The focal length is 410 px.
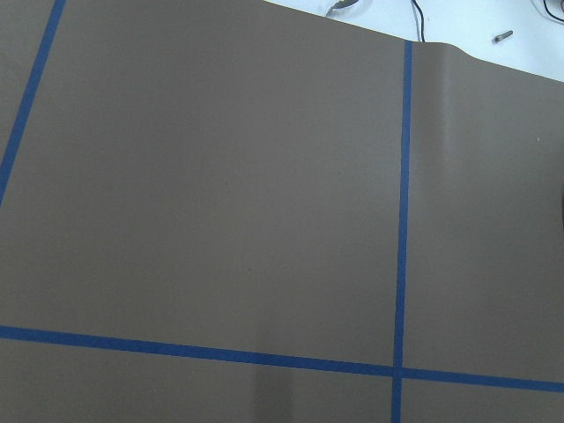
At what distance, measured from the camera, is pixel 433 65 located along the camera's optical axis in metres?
0.52

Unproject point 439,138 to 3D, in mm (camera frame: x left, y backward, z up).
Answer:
(-189, -493, 90)

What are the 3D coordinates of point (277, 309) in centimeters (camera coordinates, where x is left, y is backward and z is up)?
(0.5, -40.1, -9.5)

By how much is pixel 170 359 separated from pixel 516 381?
0.37 metres

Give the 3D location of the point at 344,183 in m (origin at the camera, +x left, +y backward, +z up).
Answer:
(-0.068, -0.450, 0.032)

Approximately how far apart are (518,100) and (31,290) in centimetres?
59.9

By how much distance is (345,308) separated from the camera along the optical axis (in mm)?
417

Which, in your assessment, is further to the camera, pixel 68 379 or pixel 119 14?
pixel 119 14

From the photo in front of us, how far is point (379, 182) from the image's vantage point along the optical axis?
460 millimetres

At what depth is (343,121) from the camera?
46.9 centimetres

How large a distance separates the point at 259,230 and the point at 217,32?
230mm

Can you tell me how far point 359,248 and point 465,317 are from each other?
0.461 feet

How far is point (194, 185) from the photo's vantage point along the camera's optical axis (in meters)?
0.41

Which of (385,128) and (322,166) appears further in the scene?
(385,128)

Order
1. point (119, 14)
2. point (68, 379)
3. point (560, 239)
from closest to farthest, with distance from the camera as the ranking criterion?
1. point (68, 379)
2. point (119, 14)
3. point (560, 239)

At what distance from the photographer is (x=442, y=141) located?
493 millimetres

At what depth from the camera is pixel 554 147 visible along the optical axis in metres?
0.53

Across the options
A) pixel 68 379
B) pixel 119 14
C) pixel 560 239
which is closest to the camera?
pixel 68 379

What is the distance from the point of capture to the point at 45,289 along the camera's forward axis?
35.9 cm

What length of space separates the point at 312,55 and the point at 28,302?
38.8 centimetres

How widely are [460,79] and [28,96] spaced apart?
0.49 m

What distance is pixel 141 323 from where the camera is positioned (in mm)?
370

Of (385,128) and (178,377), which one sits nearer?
(178,377)
